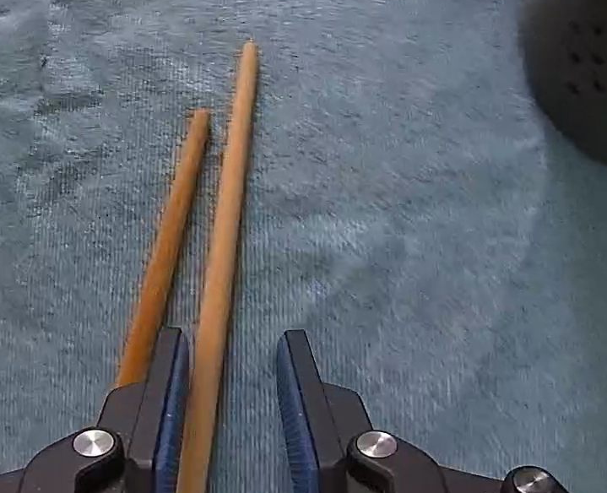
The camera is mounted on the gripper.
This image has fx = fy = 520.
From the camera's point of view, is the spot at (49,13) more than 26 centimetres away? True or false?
False
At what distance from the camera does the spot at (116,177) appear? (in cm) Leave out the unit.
14.3
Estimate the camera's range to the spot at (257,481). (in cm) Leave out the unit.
12.5
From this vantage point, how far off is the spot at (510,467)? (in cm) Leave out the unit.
12.4
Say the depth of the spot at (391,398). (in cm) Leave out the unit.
12.9
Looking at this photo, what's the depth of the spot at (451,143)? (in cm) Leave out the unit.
14.4
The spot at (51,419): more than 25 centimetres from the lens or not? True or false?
False
